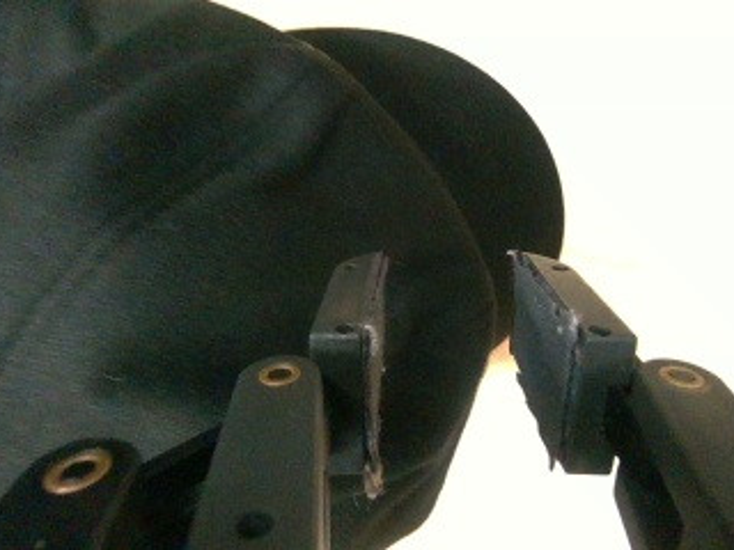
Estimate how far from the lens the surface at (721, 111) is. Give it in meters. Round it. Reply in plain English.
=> In this image, the depth of the surface at (721, 111) is roughly 0.28 m.
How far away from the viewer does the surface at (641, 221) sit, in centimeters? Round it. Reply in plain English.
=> The surface at (641, 221) sits 29 cm from the camera.
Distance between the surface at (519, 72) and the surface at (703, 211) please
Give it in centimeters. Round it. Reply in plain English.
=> distance from the surface at (519, 72) to the surface at (703, 211) is roughly 14 cm
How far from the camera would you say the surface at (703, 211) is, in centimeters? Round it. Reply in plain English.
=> Measured from the camera, the surface at (703, 211) is 28 cm away.
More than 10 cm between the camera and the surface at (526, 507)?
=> Yes.
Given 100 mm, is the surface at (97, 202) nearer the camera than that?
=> No.
